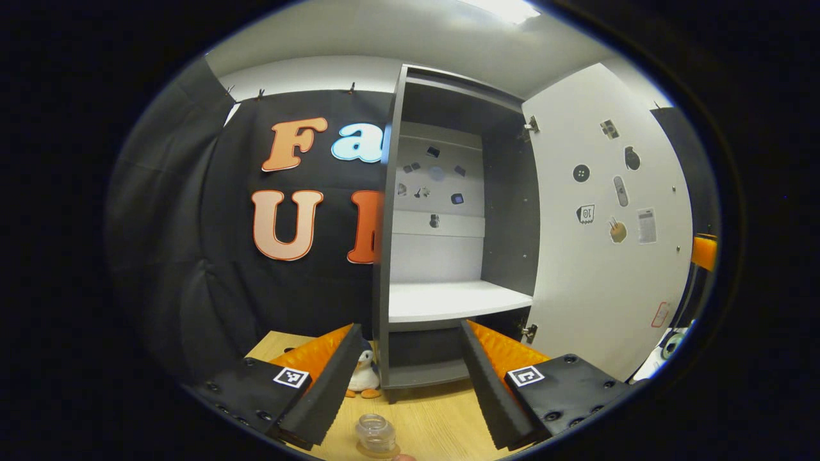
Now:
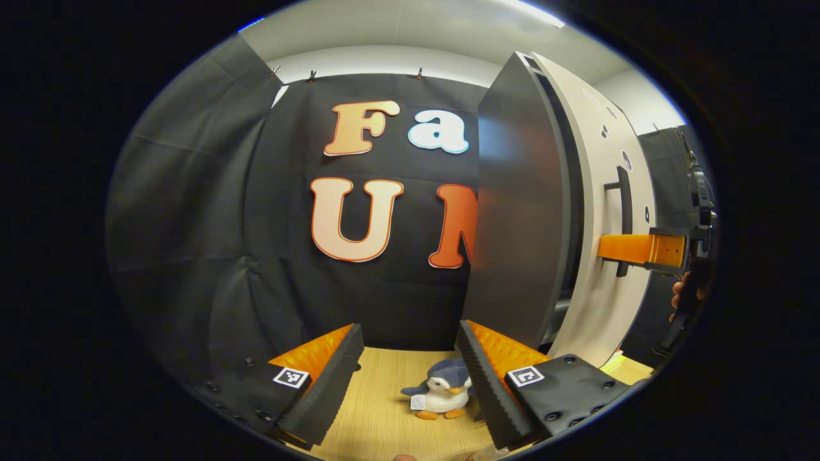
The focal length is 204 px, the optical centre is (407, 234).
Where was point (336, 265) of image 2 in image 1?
[274, 264]
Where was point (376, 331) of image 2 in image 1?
[310, 320]
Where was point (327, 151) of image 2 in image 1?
[264, 167]
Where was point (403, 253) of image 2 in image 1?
[326, 252]
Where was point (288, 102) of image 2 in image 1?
[238, 120]
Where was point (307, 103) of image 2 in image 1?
[253, 120]
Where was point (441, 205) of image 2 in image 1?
[355, 209]
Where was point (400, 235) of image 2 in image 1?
[321, 236]
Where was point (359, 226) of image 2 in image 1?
[289, 230]
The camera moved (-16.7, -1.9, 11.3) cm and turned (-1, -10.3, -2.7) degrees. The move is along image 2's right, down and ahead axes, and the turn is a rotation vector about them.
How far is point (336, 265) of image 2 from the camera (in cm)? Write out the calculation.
Same point in image 1: (274, 264)
Lens distortion: too large to triangulate
Depth ≈ 65.4 cm
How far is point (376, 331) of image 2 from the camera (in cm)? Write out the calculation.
Same point in image 1: (310, 320)
Lens distortion: too large to triangulate
Depth ≈ 66.2 cm
